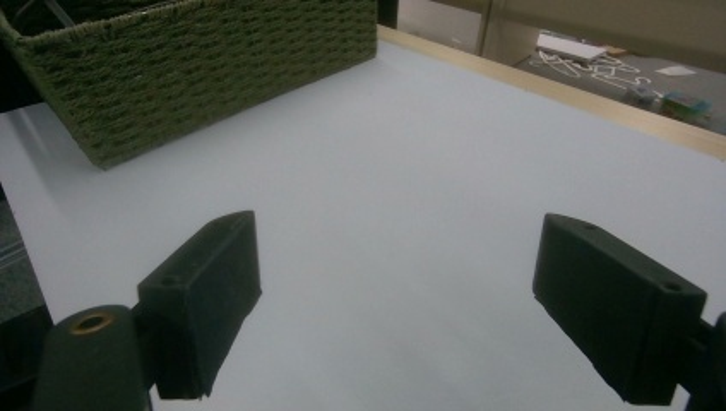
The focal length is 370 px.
- the spot at (670, 122) distance from viewpoint: 43 centimetres
- depth to the spot at (723, 235): 28 centimetres
- distance from camera to the spot at (180, 72): 35 centimetres
